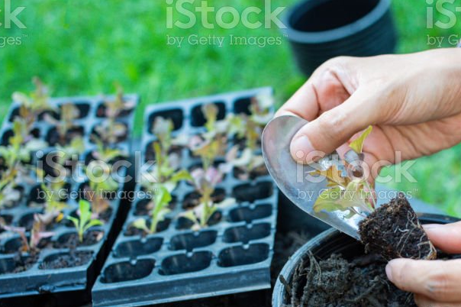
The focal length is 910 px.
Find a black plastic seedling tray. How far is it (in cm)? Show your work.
Pixel: (184, 245)
Opposite edges: (154, 303), (265, 88)
Span in the image = √((265 - 154)² + (303 - 88)²) = 242 px
Actual span ≈ 23.0 cm
Depth = focal length · actual span / span in the image = 910 · 23.0 / 242 = 86.5 cm
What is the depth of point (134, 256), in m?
0.869
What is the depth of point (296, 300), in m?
0.717
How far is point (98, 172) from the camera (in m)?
0.957
